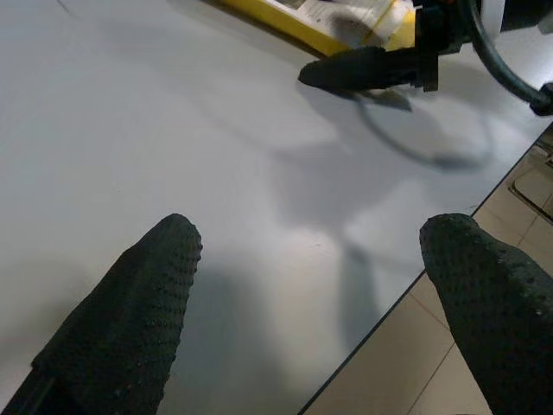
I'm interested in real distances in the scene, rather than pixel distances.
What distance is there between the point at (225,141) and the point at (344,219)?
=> 7.3 centimeters
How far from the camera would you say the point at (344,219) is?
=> 17.0 centimeters
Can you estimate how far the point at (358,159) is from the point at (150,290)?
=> 15.4 centimeters
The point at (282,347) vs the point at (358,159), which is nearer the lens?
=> the point at (282,347)
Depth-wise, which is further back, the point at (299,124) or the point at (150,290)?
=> the point at (299,124)
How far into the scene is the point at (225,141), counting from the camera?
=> 18.5 centimeters
